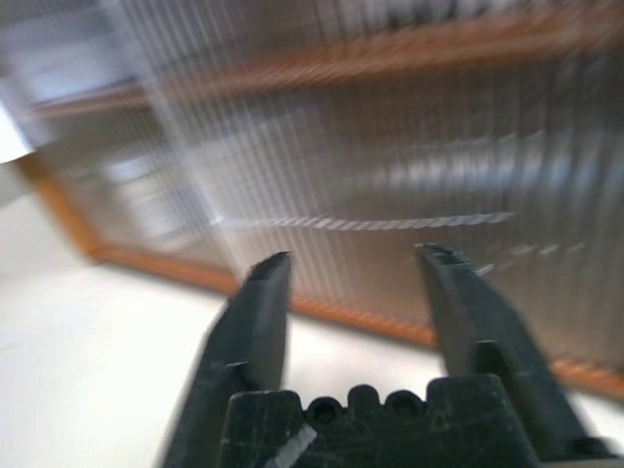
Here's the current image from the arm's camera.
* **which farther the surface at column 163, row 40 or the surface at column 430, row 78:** The surface at column 163, row 40.
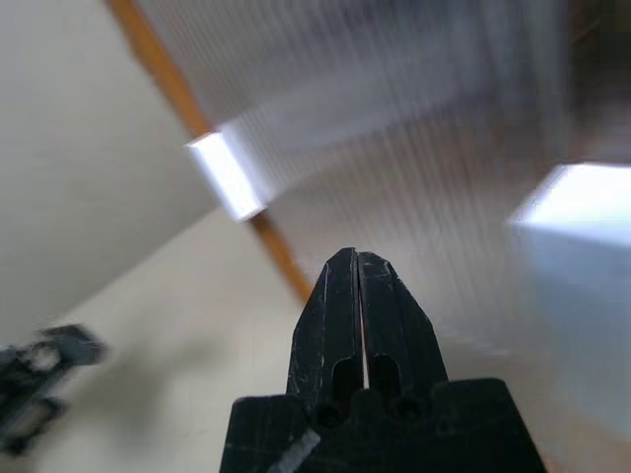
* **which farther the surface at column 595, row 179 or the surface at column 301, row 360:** The surface at column 595, row 179.
